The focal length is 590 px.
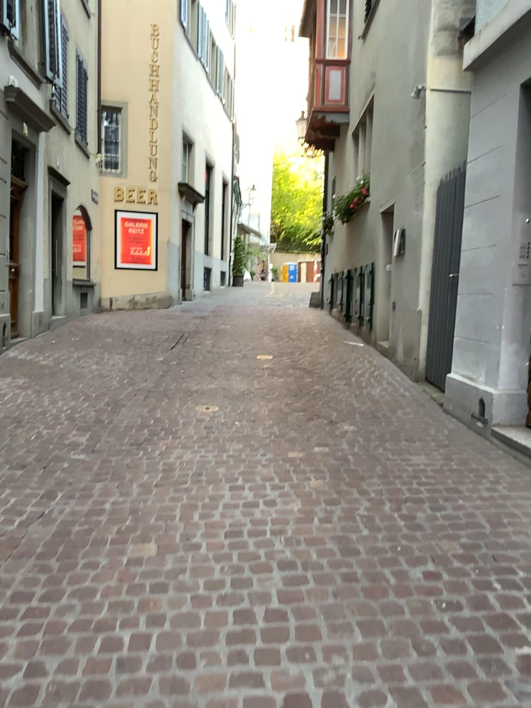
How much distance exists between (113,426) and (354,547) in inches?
95.6

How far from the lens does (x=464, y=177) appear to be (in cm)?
472

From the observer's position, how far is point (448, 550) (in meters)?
2.56

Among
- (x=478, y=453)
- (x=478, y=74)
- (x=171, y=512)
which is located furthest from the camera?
(x=478, y=74)

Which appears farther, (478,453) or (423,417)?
(423,417)

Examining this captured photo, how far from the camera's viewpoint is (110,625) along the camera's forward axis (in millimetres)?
2066

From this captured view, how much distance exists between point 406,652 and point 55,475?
2.31 metres

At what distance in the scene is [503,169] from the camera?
421cm

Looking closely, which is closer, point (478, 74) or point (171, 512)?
point (171, 512)

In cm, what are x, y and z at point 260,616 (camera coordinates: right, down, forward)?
(-2, 97, 210)

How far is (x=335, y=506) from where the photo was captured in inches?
119

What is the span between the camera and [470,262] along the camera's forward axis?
4.63 meters

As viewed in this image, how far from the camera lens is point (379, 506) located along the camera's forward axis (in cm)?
302

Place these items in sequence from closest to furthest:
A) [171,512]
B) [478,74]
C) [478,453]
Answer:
[171,512], [478,453], [478,74]

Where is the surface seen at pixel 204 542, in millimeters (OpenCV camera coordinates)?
(-271, 887, 2656)

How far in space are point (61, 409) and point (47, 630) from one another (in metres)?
2.93

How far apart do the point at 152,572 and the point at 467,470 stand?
6.69ft

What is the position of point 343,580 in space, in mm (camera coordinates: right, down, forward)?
(311, 928, 2318)

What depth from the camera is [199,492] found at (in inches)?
127

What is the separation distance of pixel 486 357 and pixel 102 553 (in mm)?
3055

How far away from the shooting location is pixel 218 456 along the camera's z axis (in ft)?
12.5

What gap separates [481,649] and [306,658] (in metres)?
0.57
